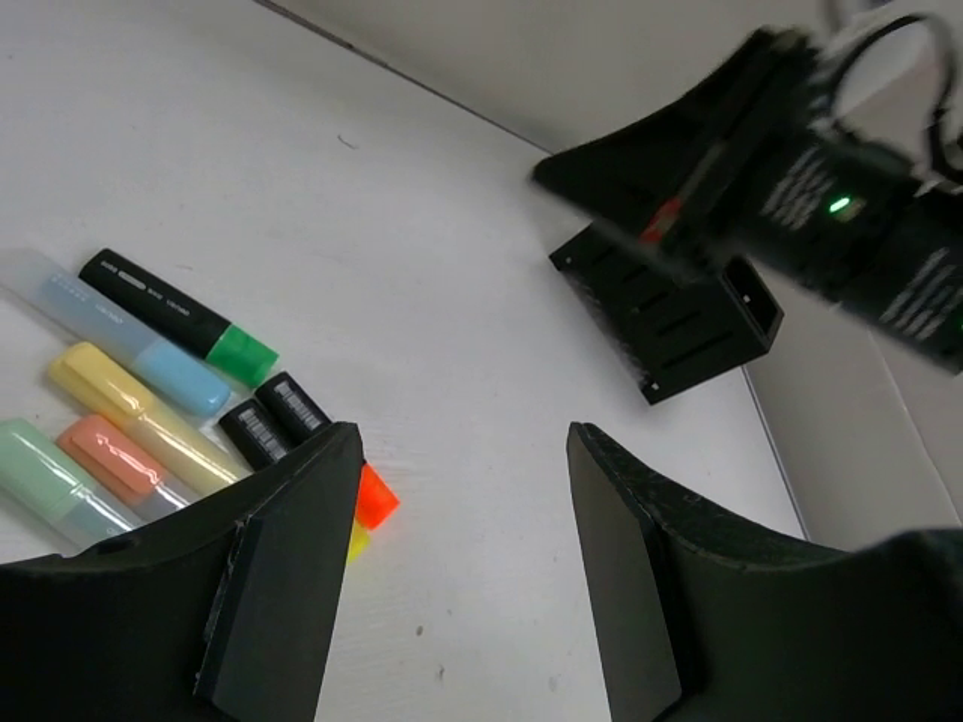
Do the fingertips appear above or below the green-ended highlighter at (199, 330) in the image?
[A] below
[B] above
[A] below
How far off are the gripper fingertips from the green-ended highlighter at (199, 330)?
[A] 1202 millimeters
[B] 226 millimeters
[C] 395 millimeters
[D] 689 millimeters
[B] 226 millimeters
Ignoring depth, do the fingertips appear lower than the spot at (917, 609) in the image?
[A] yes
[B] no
[B] no
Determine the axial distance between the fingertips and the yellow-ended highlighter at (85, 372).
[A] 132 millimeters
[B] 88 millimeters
[B] 88 millimeters
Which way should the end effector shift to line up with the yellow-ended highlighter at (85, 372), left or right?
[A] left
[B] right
[A] left
